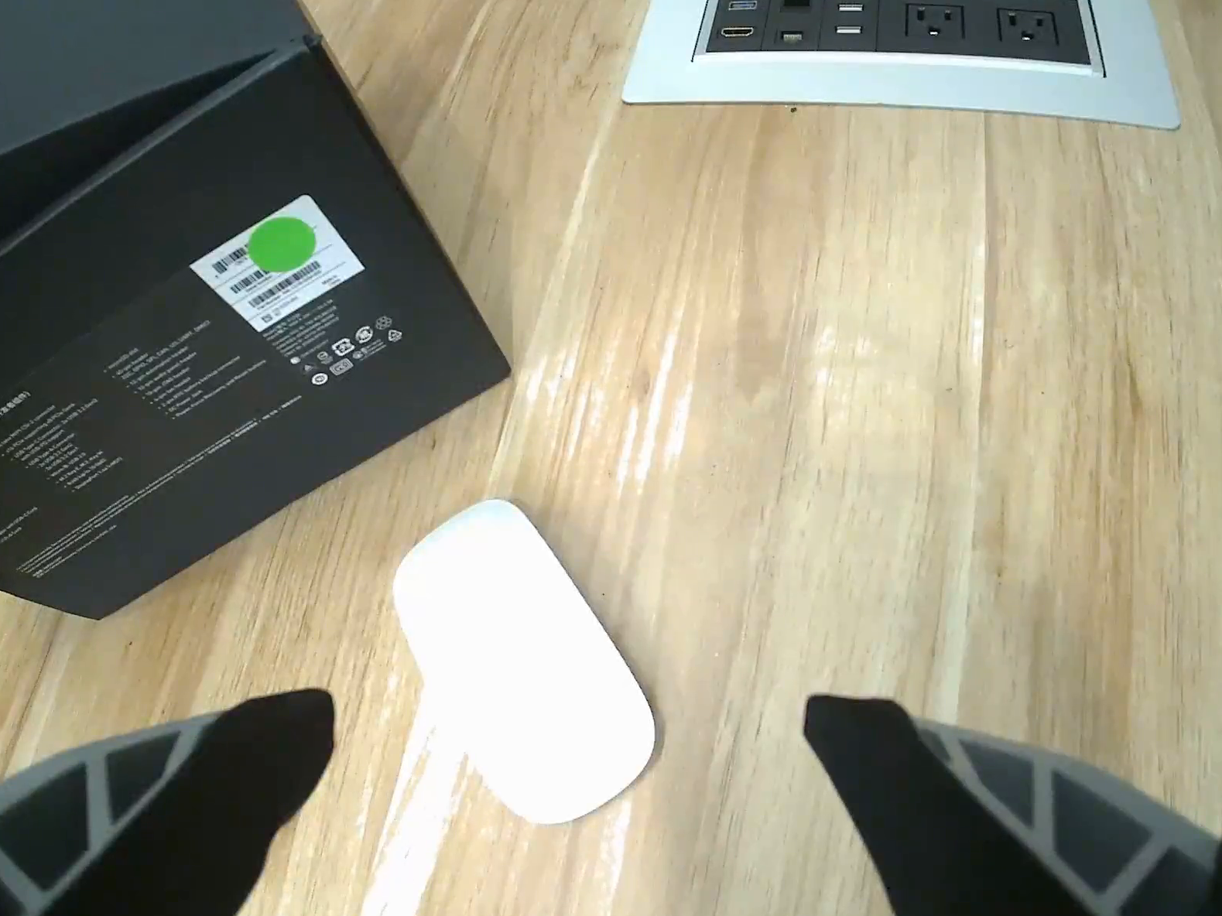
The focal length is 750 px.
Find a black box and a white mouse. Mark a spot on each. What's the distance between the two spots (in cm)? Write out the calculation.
Black box: pixel (54, 270), depth ≈ 17.4 cm
White mouse: pixel (529, 681), depth ≈ 24.7 cm
Gap across the image ≈ 16.4 cm
Depth gap = 24.7 − 17.4 = 7.3 cm
Straight-line distance = √(gap across the image² + depth gap²) = √(16.4² + 7.3²) = 18.0 cm
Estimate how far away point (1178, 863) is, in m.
0.062
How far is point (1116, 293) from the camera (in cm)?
24.9
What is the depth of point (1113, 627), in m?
0.211
